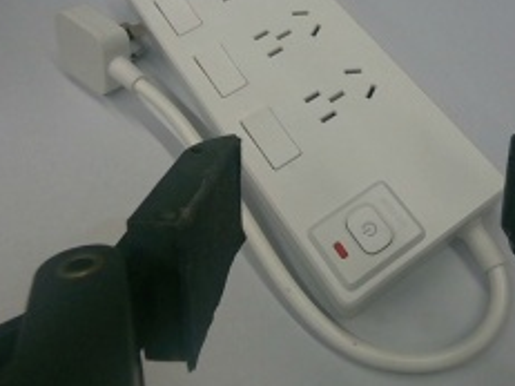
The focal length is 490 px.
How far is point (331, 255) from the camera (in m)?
0.183
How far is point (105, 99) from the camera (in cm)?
24.7
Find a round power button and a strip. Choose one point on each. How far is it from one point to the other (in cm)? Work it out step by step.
Round power button: pixel (366, 233), depth ~ 18.6 cm
Strip: pixel (304, 112), depth ~ 21.4 cm
Offset across the image ~ 5.4 cm
Depth offset = 21.4 - 18.6 = 2.8 cm
Distance = sqrt(offset across the image**2 + depth offset**2) = sqrt(5.4**2 + 2.8**2) = 6.1 cm
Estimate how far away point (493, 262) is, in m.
0.194
